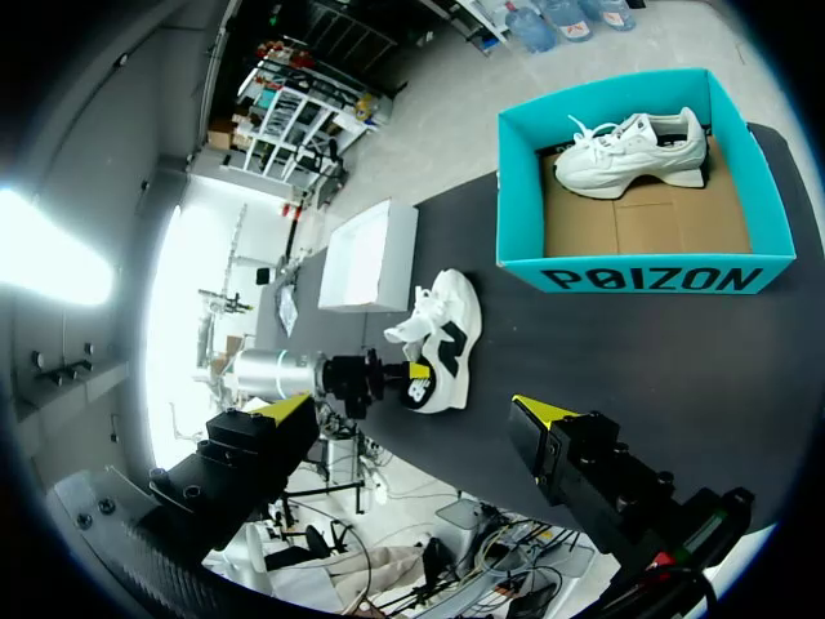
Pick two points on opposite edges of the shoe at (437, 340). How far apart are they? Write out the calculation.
Physical span ≈ 24.5 cm
Edges: (424, 289), (454, 408)
Apparent span = sqrt((454 - 424)^2 + (408 - 289)^2) = 123 px
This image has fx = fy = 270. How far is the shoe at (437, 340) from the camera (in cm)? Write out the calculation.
Depth = focal length * physical span / apparent span = 270 * 24.5 / 123 = 53.8 cm
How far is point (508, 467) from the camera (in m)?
0.417
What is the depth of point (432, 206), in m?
0.702
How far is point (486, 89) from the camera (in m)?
1.656
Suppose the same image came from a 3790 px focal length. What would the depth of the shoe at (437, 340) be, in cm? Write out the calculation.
Depth = focal length * physical span / apparent span = 3790 * 24.5 / 123 = 754.9 cm
